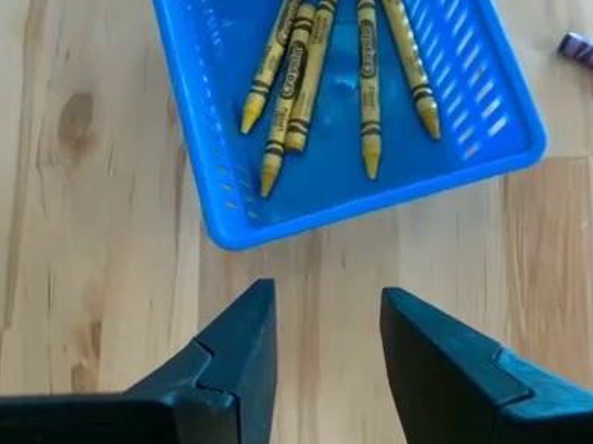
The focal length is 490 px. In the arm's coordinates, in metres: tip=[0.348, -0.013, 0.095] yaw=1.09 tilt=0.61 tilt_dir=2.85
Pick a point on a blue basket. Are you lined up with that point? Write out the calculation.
Blue basket: at (329, 99)
Spot straight below the gripper: (350, 320)
Gap right in the picture ~ -0.008 m
Gap up in the picture ~ 0.099 m
Picture right, in the arm's axes = (cos(yaw), sin(yaw)) = (cos(1.09), sin(1.09)) = (0.462, 0.887)
Picture up, in the arm's axes = (-sin(yaw), cos(yaw)) = (-0.887, 0.462)
Move = gap right * picture right + gap up * picture up = -0.008 * (0.462, 0.887) + 0.099 * (-0.887, 0.462) = (-0.092, 0.039) m
Target = tip + move = (0.348, -0.013) + (-0.092, 0.039) = (0.256, 0.026) m
Length of the move = sqrt((-0.092)**2 + 0.039**2) = 0.100 m
Lined up (within 0.02 m)? 0.100 >= 0.02, so no
